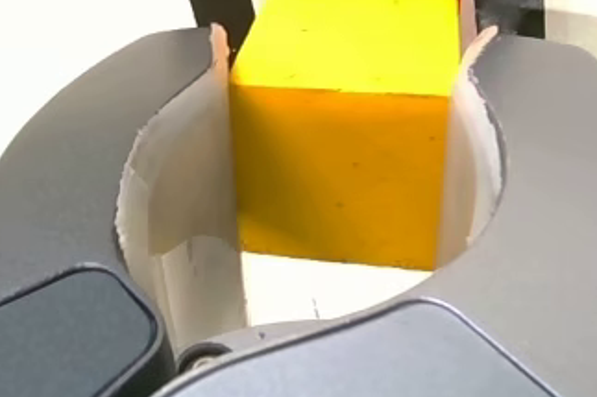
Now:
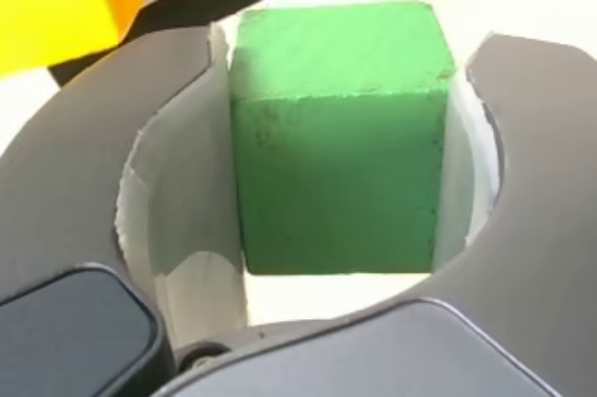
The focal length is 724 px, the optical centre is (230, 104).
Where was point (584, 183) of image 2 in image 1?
on the gripper
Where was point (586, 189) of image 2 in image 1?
on the gripper
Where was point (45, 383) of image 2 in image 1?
on the gripper
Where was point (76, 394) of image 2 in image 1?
on the gripper
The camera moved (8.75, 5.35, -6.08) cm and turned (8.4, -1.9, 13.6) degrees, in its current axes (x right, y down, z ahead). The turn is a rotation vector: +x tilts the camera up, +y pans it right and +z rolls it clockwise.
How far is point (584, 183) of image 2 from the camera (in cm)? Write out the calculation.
In image 1: it moves with the camera, so can't triangulate
Depth ≈ 7.3 cm
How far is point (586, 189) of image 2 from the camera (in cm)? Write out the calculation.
In image 1: it moves with the camera, so can't triangulate
Depth ≈ 7.2 cm
